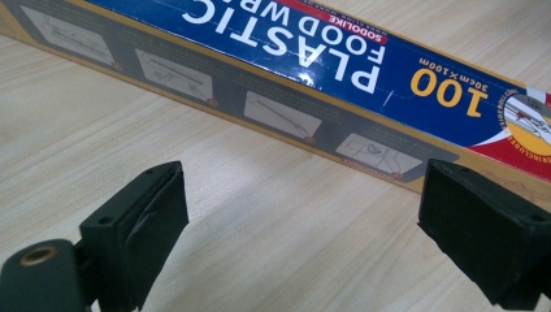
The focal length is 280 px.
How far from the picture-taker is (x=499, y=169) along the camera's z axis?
12.0 centimetres

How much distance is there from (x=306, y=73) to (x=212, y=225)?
0.083 meters

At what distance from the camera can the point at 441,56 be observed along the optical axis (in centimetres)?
13.1

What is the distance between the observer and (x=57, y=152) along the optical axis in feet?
0.445

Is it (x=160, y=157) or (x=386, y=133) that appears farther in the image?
(x=160, y=157)

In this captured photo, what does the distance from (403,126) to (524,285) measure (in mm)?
68

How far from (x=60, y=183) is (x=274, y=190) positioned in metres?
0.102

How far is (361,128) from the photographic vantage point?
127mm

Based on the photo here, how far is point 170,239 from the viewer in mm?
82

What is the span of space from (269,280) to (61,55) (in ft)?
0.534

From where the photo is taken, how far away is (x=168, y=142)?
14.8 centimetres

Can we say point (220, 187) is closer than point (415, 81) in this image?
No

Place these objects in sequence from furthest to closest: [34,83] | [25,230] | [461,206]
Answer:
[34,83], [25,230], [461,206]

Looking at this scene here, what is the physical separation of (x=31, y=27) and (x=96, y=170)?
7.9 centimetres

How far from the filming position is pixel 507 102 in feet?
0.422

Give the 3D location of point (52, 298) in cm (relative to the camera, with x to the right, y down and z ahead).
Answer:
(-3.8, 2.4, 4.8)

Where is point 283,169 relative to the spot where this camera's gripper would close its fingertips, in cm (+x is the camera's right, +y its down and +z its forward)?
(-0.5, 0.0, 4.1)

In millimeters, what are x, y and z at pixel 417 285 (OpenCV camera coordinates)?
(73, 66, 144)

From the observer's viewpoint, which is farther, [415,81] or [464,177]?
[415,81]

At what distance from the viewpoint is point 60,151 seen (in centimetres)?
13.6

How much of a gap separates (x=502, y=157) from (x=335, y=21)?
0.302ft

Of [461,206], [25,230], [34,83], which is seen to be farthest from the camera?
[34,83]

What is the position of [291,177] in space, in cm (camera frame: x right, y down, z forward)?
(0.9, 1.1, 15.4)

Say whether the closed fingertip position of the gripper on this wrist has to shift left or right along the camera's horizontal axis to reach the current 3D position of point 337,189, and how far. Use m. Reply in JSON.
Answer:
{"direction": "right", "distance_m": 0.024}

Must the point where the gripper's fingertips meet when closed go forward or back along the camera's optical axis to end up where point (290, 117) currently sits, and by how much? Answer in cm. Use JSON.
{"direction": "forward", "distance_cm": 2.5}

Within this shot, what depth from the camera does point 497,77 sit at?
0.133 meters

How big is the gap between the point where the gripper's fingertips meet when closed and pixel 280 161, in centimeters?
4.3
